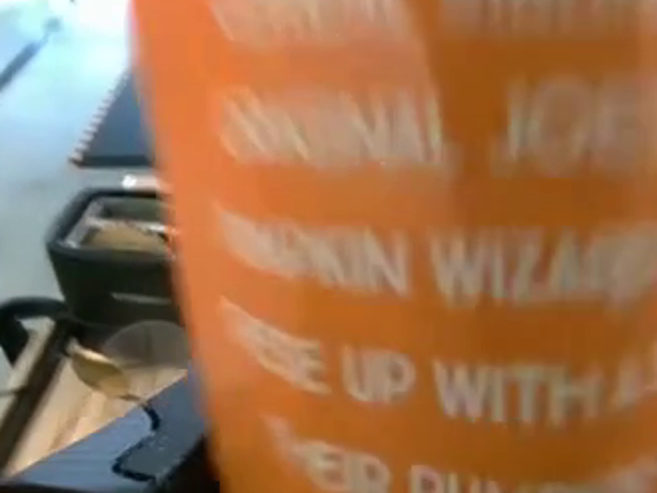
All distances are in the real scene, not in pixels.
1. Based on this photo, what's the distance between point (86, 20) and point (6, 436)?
~346 cm
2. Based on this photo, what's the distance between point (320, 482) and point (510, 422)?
~2 cm
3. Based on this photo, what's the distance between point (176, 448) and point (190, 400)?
~1 cm
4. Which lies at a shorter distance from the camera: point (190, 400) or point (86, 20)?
That's point (190, 400).
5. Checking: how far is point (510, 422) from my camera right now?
6 cm from the camera.
